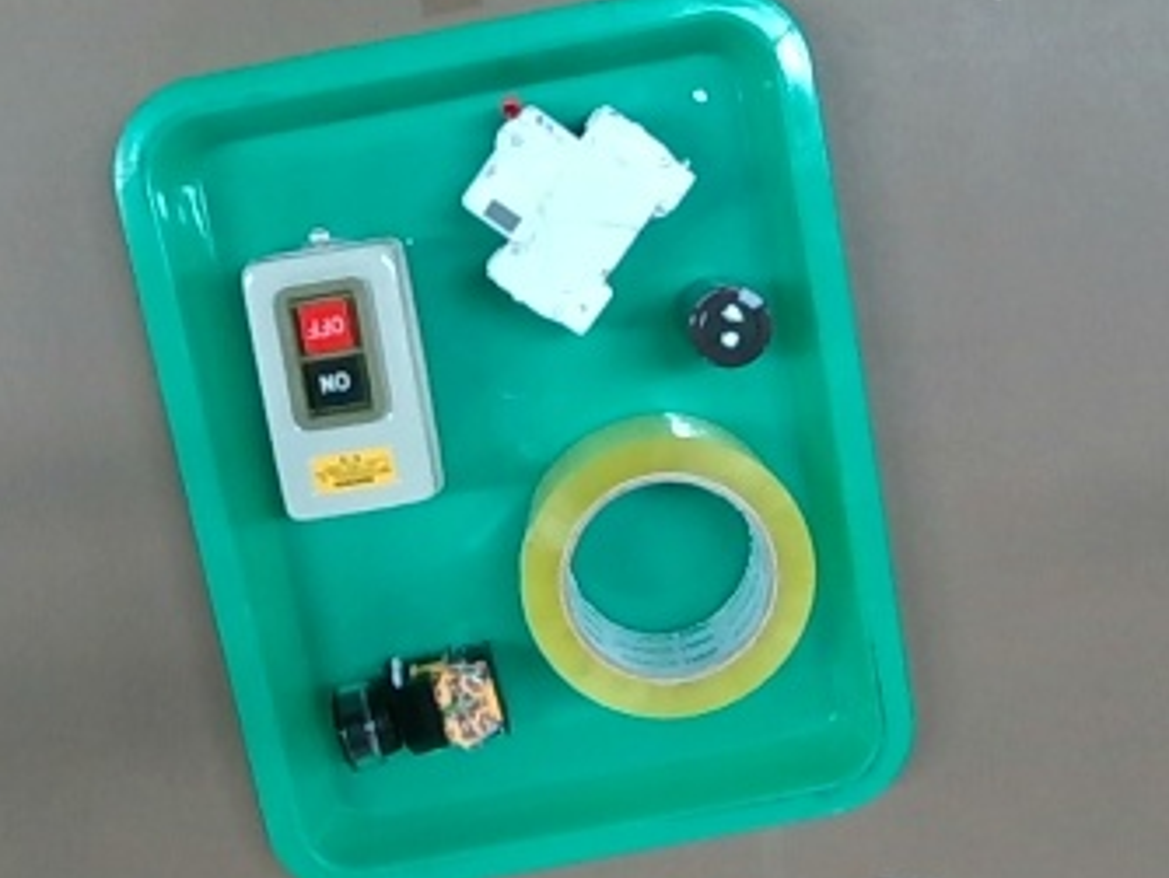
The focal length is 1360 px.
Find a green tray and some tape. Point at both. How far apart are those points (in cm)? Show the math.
Green tray: pixel (362, 141), depth ~ 52.8 cm
Tape: pixel (705, 666), depth ~ 52.2 cm
Difference across the image ~ 24.3 cm
Depth difference = 52.8 - 52.2 = 0.6 cm
Distance = sqrt(difference across the image**2 + depth difference**2) = sqrt(24.3**2 + 0.6**2) = 24.3 cm
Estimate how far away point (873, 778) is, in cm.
54.9
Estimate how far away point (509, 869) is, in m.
0.553
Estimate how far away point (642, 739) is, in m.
0.571
